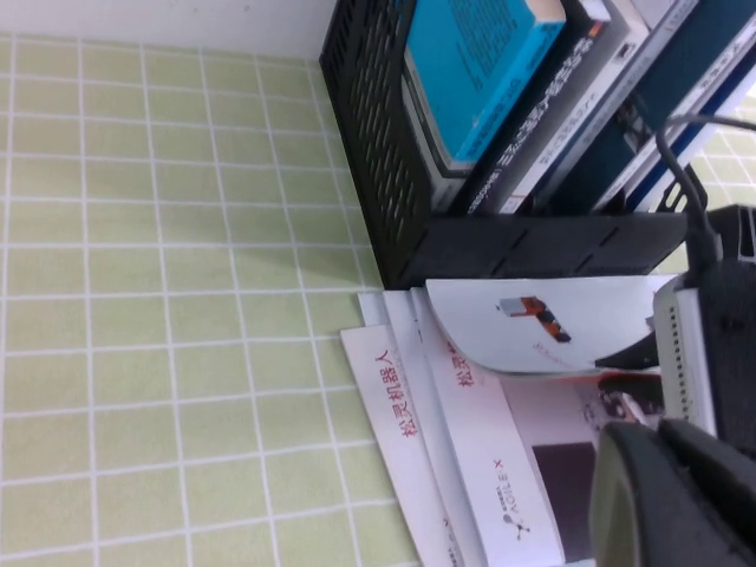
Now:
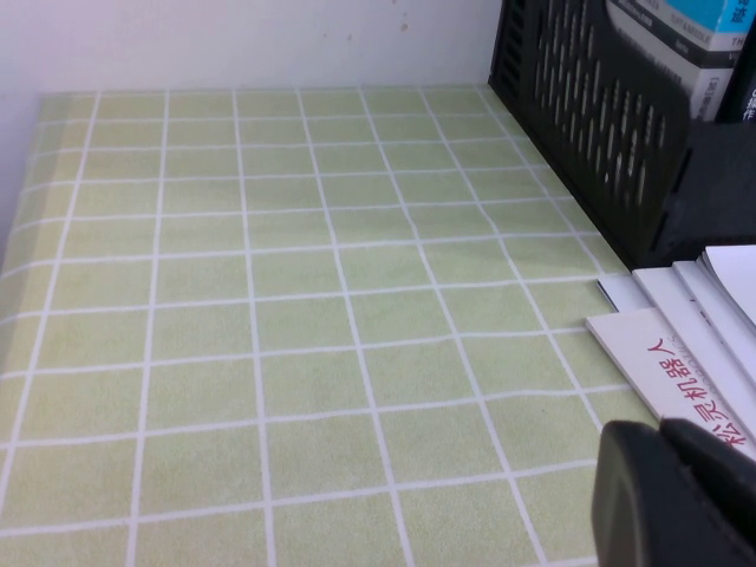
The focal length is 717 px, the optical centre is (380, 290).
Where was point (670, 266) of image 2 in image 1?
[408, 290]
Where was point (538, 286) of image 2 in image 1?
[314, 295]
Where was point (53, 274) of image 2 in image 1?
out of view
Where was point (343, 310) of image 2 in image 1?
[161, 310]
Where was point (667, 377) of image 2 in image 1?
[382, 382]
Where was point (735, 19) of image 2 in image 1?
[469, 154]
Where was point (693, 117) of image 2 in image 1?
[432, 209]
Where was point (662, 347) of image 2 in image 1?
[385, 358]
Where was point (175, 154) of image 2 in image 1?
[22, 122]
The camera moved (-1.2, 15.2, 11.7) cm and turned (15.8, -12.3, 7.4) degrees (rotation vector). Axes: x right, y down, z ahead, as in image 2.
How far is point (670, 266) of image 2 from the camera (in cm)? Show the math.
Match in image 1: (408, 290)
Lens distortion: small
Corrected for the turn = (408, 290) rotated by (-15.8, 12.3, -7.4) degrees = (584, 482)
Shift in y = 482 - 266 = 216 px
Pixels from centre = 482 - 290 = 192 px
Depth = (focal length · move down - pixels from centre · move ahead) / shift = (717 · 15.2 - 192 · 11.7) / 216 = (10898.4 - 2246.4) / 216 = 8652 / 216 = 40.1 cm
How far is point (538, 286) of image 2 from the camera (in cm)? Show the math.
Match in image 1: (314, 295)
Lens distortion: small
Corrected for the turn = (314, 295) rotated by (-15.8, 12.3, -7.4) degrees = (484, 498)
Shift in y = 498 - 286 = 212 px
Pixels from centre = 498 - 290 = 208 px
Depth = (focal length · move down - pixels from centre · move ahead) / shift = (717 · 15.2 - 208 · 11.7) / 212 = (10898.4 - 2433.6) / 212 = 8464.8 / 212 = 39.9 cm
